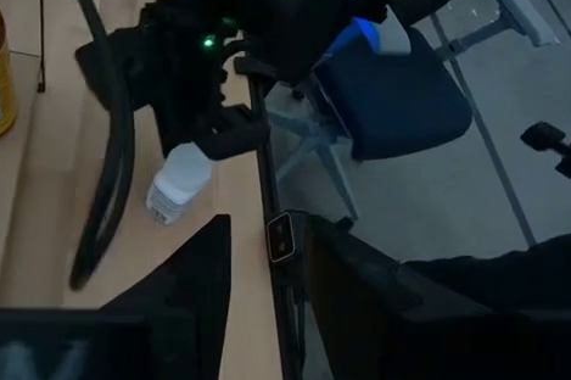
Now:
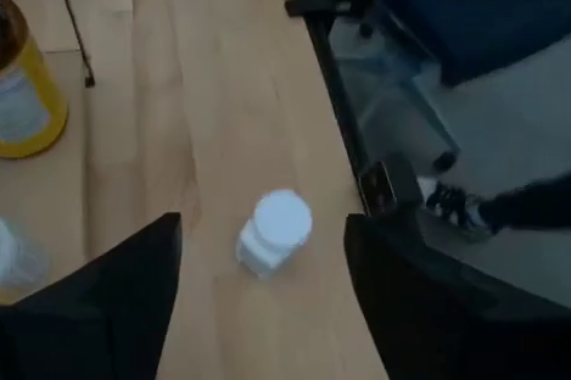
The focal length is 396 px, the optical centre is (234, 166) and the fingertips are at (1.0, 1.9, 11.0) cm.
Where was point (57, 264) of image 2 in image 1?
out of view
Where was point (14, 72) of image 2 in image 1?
out of view
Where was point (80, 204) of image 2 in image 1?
[11, 201]
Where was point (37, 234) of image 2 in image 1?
out of view
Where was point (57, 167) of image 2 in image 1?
out of view
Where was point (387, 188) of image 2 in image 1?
[290, 237]
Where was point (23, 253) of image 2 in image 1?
out of view
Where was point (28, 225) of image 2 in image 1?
out of view
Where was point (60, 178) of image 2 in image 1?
out of view
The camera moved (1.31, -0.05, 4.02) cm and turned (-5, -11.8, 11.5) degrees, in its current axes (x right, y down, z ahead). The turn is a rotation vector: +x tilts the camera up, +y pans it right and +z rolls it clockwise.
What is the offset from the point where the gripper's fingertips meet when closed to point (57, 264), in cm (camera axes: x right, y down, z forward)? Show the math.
In image 1: out of view, so can't triangulate
Depth ~ 27.6 cm
Right of the camera = (x - centre x) * depth / focal length = (57 - 234) * 27.6 / 396 = -12.3 cm
Down from the camera = (y - centre y) * depth / focal length = (264 - 166) * 27.6 / 396 = 6.8 cm
Offset = (right, down, depth) - fingertips = (-12.3, 6.8, 27.6) - (1.0, 1.9, 11.0) = (-13.3, 4.9, 16.6) cm
Would closing now pinch that exact spot? no
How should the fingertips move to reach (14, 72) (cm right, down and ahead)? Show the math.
In image 1: out of view, so can't triangulate
Depth ~ 23.6 cm
Right of the camera ~ -13.3 cm
Down from the camera ~ -5.7 cm
Offset = (right, down, depth) - fingertips = (-13.3, -5.7, 23.6) - (1.0, 1.9, 11.0) = (-14.3, -7.6, 12.6) cm
Would closing now pinch that exact spot? no
